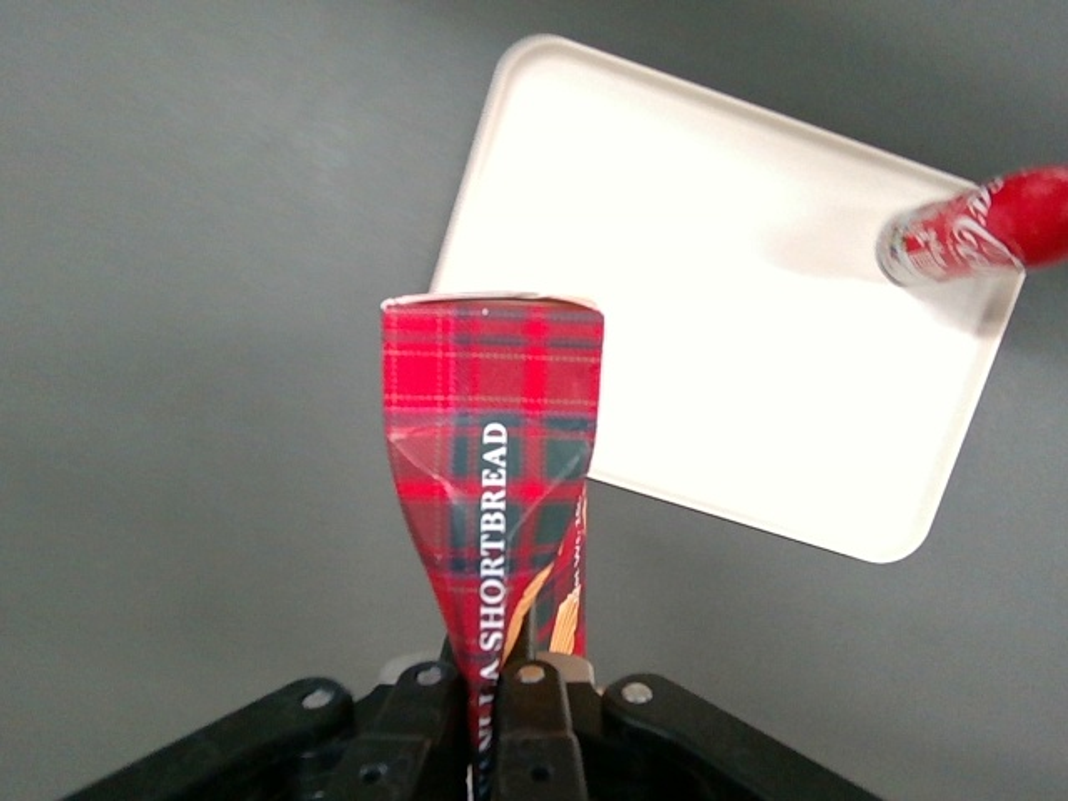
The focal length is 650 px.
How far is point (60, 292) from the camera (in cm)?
42.2
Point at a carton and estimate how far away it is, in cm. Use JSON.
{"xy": [491, 484], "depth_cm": 11.8}
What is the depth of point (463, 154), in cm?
42.5
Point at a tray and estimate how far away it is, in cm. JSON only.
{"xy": [569, 251], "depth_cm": 43.3}
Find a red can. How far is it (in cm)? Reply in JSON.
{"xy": [985, 224], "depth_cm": 34.7}
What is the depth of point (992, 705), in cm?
47.9
